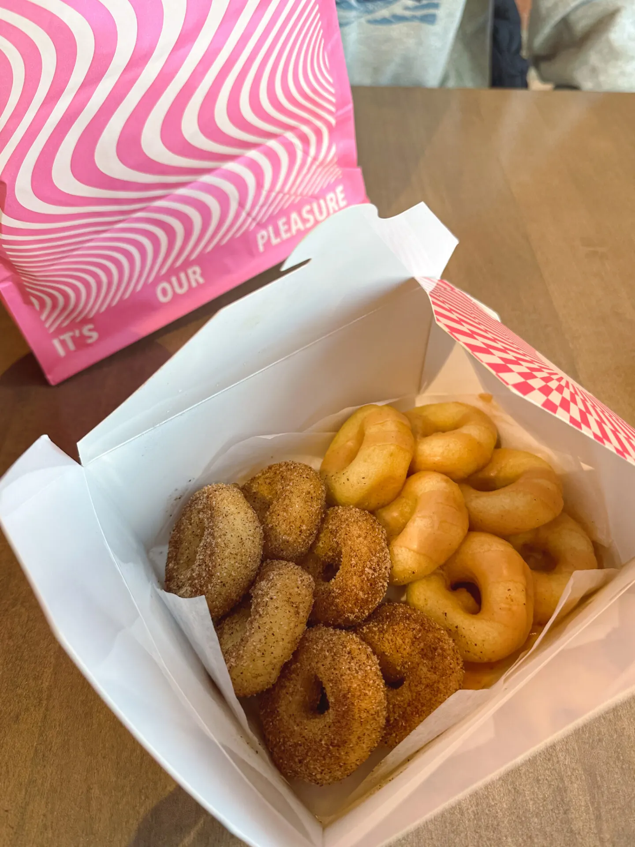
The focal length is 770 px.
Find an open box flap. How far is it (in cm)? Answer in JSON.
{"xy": [278, 315], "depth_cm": 29.2}
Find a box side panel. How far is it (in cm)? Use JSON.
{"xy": [269, 407], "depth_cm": 32.8}
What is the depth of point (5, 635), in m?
0.298
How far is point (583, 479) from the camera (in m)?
0.307
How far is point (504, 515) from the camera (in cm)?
30.4
